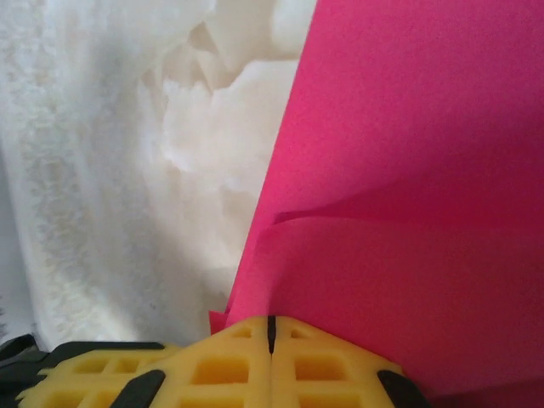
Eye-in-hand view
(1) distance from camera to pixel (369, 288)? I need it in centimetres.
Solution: Around 6.8 centimetres.
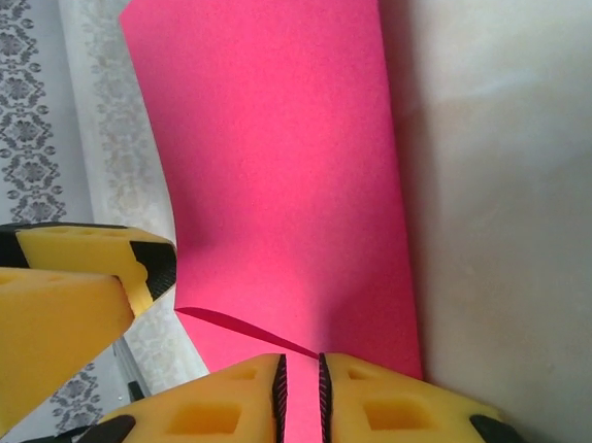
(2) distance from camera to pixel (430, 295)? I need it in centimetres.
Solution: Around 7.5 centimetres.
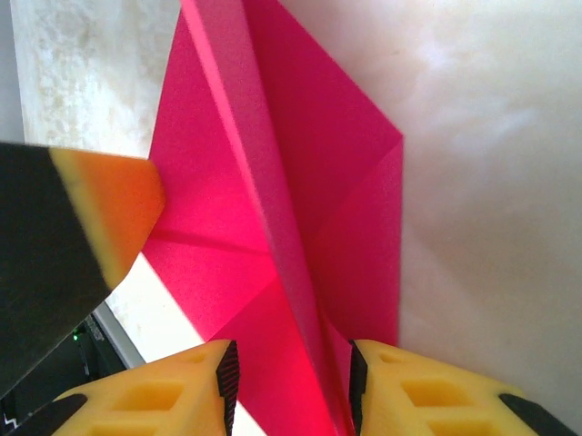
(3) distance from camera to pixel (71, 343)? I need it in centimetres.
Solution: Around 29.9 centimetres.
